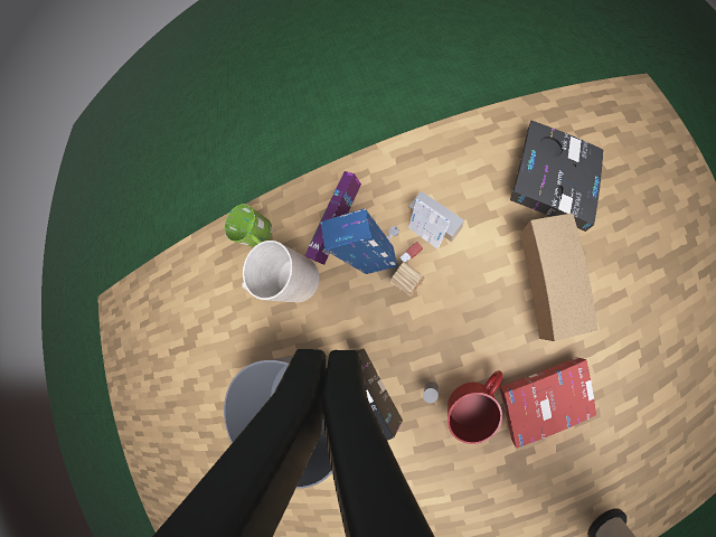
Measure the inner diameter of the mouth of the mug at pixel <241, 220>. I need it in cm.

7.6 cm.

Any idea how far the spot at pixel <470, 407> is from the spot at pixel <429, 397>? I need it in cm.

8.9 cm.

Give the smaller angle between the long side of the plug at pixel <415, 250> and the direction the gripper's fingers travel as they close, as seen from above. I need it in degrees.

38 degrees.

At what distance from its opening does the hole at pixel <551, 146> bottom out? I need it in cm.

0.7 cm.

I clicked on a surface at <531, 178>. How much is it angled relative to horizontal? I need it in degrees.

0 degrees.

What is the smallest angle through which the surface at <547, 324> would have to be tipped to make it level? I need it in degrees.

89 degrees.

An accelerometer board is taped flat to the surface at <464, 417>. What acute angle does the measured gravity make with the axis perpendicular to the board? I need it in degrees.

1 degree.

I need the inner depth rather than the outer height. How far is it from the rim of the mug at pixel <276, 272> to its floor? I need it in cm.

10.9 cm.

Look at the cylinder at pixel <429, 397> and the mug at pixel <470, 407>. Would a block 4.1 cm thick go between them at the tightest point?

Nope.

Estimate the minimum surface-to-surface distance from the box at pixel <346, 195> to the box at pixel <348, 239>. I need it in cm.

6.1 cm.

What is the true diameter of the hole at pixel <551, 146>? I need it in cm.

4.6 cm.

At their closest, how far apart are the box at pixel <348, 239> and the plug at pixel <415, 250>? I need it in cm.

0.8 cm.

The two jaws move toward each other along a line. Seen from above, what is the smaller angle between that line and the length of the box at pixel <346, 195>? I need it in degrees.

65 degrees.

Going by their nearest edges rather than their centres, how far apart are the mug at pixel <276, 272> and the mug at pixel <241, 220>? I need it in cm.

3.4 cm.

